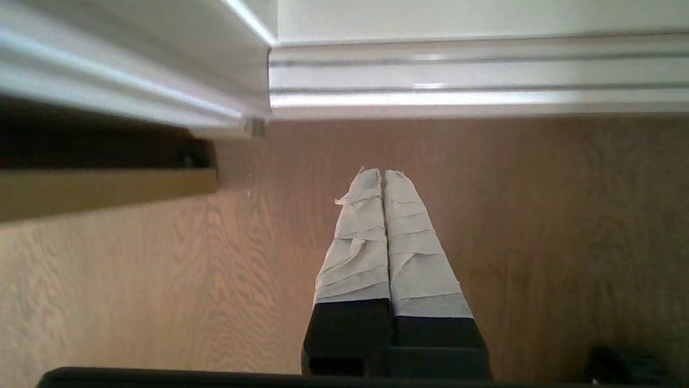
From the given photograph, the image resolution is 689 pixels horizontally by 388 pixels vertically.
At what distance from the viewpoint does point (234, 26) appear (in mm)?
423

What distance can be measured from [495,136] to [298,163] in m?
0.34

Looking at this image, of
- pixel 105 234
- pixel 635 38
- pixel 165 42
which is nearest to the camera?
pixel 165 42

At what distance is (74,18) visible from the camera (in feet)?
0.66

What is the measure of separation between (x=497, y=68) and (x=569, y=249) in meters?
0.32

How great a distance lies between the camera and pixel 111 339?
69.6 cm

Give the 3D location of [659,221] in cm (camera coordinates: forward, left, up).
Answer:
(55.3, -50.3, -3.5)

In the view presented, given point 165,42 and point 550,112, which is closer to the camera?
point 165,42

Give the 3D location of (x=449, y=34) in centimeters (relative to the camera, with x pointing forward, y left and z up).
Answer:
(50.0, -14.9, 24.0)

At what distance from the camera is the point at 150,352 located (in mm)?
687

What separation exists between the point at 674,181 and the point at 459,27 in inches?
16.71

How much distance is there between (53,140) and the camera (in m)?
0.35

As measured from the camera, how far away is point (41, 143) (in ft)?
1.12

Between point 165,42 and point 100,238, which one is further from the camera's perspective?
point 100,238

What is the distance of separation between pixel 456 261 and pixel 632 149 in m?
0.33

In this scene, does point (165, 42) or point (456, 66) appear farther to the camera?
point (456, 66)

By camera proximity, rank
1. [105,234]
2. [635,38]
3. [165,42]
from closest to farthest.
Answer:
[165,42] → [635,38] → [105,234]

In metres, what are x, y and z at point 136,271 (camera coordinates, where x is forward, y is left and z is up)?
(0.672, 0.412, -0.142)

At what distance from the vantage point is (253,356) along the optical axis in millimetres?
659

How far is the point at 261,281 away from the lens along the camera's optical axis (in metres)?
0.64

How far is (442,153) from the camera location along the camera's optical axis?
0.58 m

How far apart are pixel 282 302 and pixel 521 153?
0.49 metres

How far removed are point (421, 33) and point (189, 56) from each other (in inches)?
13.08
